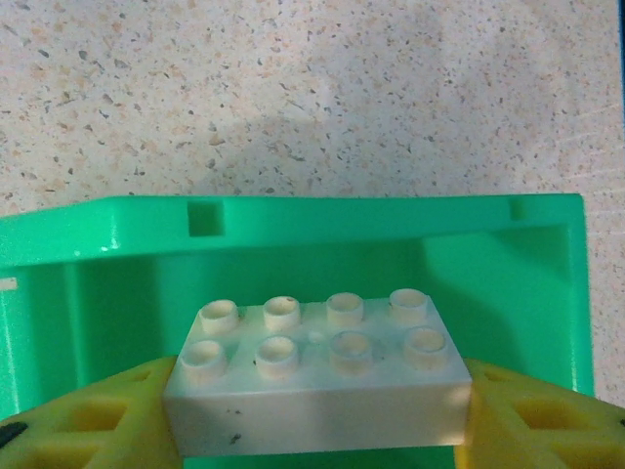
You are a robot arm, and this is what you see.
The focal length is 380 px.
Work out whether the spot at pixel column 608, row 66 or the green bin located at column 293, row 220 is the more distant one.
the spot at pixel column 608, row 66
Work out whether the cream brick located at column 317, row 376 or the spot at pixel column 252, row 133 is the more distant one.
the spot at pixel column 252, row 133
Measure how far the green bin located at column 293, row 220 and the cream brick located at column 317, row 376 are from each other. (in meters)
0.032 meters
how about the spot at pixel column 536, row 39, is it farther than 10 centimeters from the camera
yes
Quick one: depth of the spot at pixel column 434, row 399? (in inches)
3.0 inches
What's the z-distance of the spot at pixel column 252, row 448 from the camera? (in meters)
0.079 meters
